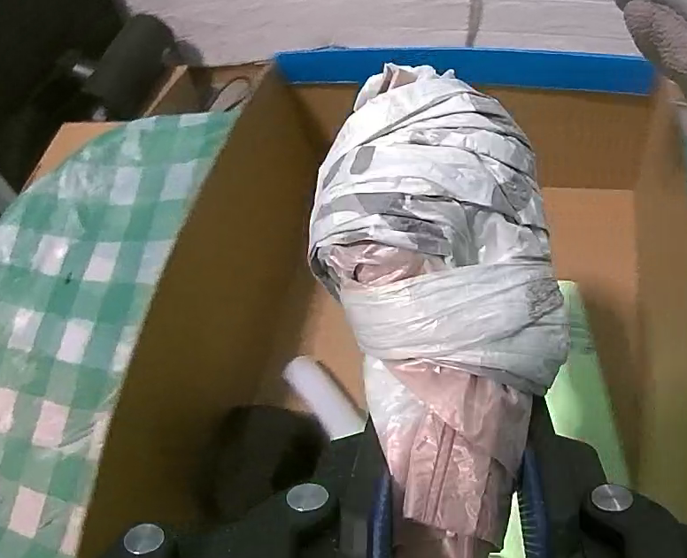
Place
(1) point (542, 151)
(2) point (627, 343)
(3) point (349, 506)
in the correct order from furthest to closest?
(1) point (542, 151) → (2) point (627, 343) → (3) point (349, 506)

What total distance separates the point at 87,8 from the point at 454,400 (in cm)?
111.4

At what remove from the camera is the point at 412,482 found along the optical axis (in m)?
0.086

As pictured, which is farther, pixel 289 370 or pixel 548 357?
pixel 289 370

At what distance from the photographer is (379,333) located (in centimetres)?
9.8

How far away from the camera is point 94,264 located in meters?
0.425

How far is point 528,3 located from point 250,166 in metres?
0.694

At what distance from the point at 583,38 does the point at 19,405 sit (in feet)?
3.051

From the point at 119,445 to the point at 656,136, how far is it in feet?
1.000

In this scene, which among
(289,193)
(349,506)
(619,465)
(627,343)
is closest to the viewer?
(349,506)

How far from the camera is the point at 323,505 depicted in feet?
0.262

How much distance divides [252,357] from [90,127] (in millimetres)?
330

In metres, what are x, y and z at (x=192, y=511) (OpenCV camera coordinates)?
(-0.083, 0.120, 0.260)

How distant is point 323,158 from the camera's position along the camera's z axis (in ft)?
1.240

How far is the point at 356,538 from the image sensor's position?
0.076 metres

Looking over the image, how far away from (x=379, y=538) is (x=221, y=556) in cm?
2.5

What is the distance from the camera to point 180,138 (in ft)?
1.463

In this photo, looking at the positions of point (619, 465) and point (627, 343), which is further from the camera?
point (627, 343)

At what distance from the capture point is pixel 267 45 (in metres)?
1.007

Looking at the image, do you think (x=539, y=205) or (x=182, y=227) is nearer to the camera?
(x=539, y=205)

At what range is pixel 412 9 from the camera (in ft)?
2.772

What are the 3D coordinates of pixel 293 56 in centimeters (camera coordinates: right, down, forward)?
(-3.4, -13.1, 30.3)

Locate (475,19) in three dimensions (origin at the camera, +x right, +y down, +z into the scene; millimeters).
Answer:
(210, -443, 826)
